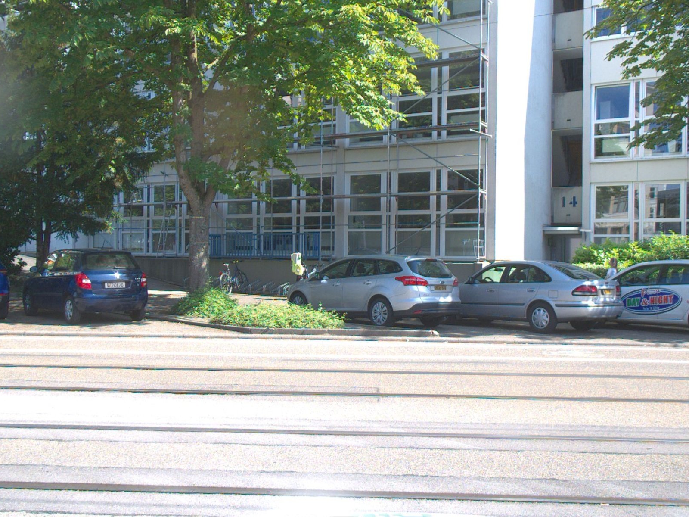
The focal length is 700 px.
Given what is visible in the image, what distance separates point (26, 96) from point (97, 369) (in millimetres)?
10351

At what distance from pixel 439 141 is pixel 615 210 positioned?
12.0 metres

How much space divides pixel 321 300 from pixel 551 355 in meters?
4.95

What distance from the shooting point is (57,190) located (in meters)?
18.9

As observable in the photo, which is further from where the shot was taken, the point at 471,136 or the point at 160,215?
the point at 160,215

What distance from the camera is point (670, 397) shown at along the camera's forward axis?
7.19 m

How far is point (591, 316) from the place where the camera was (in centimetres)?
1346

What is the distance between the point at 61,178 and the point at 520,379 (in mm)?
15103

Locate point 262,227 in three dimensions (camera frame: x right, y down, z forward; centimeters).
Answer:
(-302, -110, 2550)

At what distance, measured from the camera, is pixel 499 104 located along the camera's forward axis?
876 inches

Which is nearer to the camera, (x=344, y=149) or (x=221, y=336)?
(x=221, y=336)

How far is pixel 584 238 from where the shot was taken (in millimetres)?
27527

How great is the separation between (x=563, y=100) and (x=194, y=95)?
17998mm

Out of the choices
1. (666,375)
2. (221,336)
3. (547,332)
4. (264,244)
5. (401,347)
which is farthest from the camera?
(264,244)

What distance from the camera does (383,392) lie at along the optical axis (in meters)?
7.40

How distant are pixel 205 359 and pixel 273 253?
1644cm

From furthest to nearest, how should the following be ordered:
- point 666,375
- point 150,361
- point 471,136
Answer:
point 471,136 → point 150,361 → point 666,375

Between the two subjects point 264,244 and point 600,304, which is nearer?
point 600,304

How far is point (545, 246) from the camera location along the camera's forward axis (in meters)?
28.1

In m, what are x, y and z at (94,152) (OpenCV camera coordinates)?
(-6.58, -2.67, 18.28)

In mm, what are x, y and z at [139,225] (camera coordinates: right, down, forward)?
(-8777, -1359, 29724)

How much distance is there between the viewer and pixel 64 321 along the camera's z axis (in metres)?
15.2

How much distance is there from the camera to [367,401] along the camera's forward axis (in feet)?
22.4
